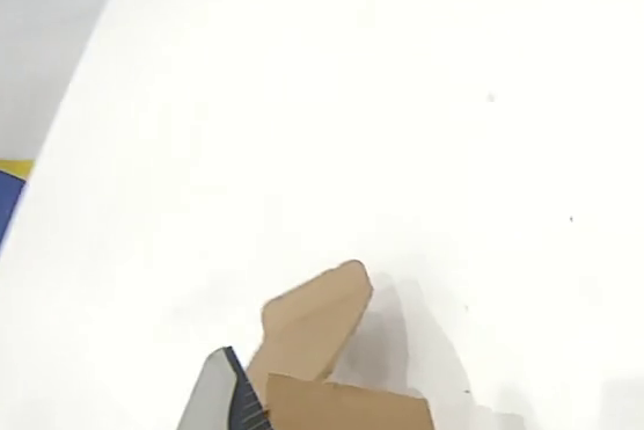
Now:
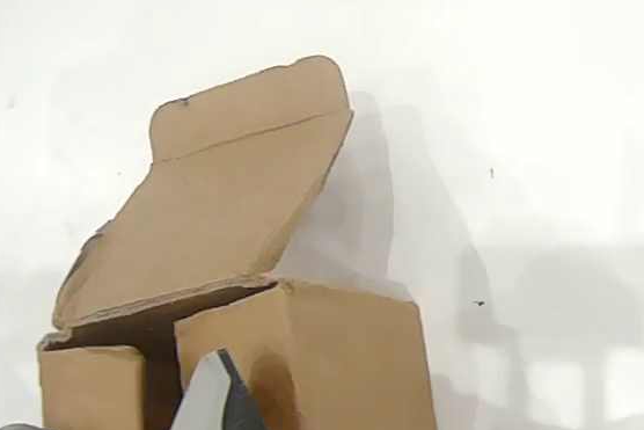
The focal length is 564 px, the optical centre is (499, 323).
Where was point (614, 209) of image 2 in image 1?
[541, 320]
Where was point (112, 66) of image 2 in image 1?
[233, 282]
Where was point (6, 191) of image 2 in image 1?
[169, 371]
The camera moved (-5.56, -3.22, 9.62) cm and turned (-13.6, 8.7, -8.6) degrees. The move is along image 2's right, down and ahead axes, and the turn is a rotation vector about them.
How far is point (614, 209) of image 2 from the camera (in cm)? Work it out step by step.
Same point in image 1: (541, 320)
Lens distortion: small
Corrected for the turn = (541, 320) rotated by (13.6, -8.7, 8.6) degrees = (465, 184)
Parallax in x = 465 - 614 = -149 px
Pixels from centre = 465 - 499 = -34 px
Depth = (focal length × move right - pixels from centre × move ahead) / parallax = (564 × (-5.56) - (-34) × 9.62) / (-149) = (-3135.84 - (-327.08)) / (-149) = -2808.76 / (-149) = 18.9 cm
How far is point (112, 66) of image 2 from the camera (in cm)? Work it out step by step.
Same point in image 1: (233, 282)
Lens distortion: too large to triangulate
Depth ≈ 24.1 cm
